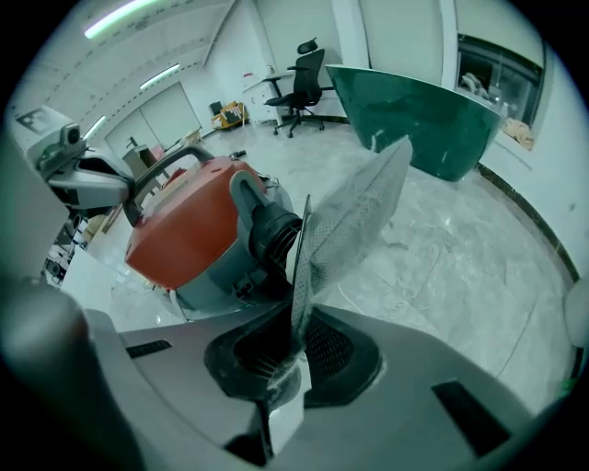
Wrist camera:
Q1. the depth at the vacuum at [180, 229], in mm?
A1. 106

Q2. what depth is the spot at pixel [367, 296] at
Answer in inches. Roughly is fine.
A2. 16

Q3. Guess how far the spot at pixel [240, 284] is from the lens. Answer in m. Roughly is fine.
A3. 0.16

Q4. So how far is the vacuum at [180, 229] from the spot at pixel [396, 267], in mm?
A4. 588

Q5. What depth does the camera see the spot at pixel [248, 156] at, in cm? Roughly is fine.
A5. 134

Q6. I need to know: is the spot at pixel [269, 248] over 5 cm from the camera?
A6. Yes

